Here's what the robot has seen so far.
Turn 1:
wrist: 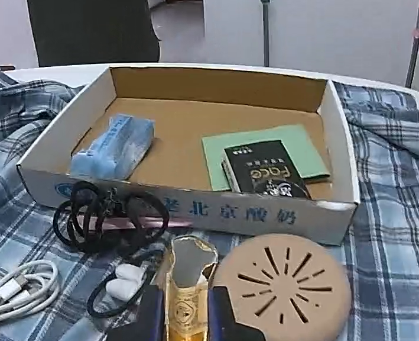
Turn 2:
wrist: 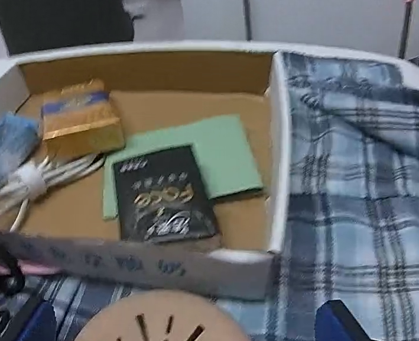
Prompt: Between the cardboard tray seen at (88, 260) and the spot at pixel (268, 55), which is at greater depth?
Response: The spot at pixel (268, 55)

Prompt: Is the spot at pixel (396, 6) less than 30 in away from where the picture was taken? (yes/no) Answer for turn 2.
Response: No

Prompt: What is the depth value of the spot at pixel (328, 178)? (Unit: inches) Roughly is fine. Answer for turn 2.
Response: 9 in

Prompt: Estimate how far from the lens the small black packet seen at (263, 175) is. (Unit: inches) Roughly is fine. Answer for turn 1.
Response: 10 in

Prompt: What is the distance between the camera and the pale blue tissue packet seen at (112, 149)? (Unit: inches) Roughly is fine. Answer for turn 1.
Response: 11 in

